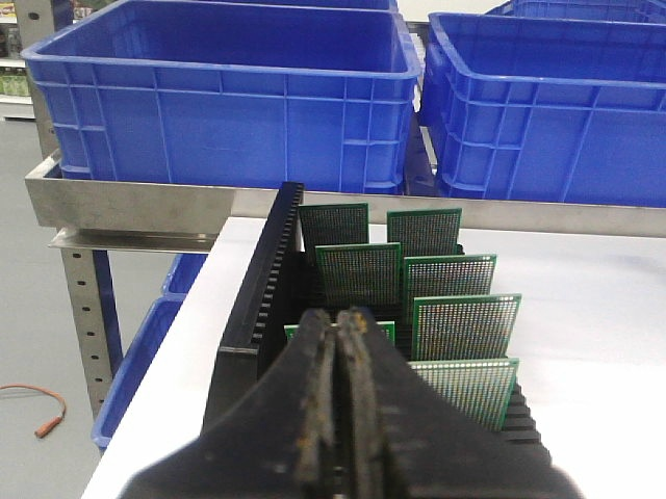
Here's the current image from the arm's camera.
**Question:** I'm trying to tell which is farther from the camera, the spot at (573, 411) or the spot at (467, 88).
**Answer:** spot at (467, 88)

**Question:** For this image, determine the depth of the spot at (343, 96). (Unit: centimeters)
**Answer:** 53.2

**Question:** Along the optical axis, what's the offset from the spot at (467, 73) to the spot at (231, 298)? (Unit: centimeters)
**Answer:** -7.8

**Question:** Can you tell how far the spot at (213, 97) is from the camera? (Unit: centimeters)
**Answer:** 53.9

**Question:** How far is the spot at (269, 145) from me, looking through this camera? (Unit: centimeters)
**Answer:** 56.9

